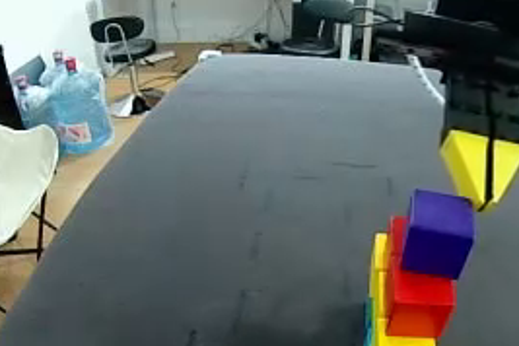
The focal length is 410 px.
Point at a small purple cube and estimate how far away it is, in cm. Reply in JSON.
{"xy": [442, 218], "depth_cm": 19.0}
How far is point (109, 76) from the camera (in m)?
2.593
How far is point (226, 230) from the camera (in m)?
0.390
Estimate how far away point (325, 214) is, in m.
0.413
